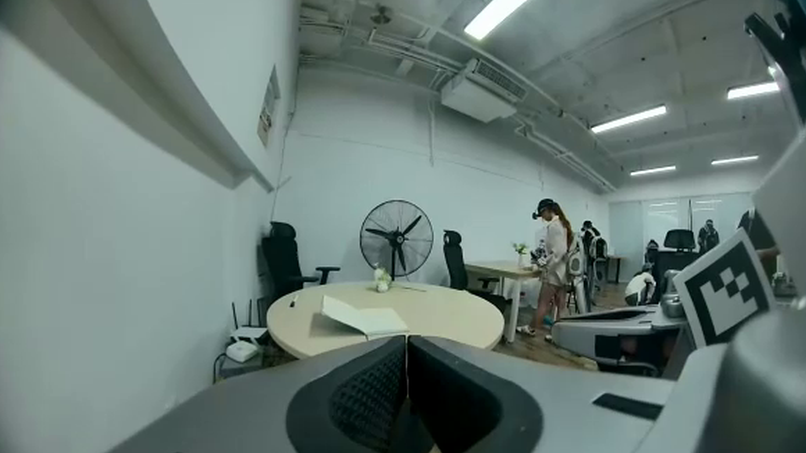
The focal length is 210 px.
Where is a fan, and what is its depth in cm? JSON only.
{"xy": [396, 239], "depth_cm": 213.1}
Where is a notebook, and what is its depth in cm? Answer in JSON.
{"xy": [364, 316], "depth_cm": 74.8}
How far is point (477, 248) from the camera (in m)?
3.079
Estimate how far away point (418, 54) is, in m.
2.057
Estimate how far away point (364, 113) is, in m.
2.364
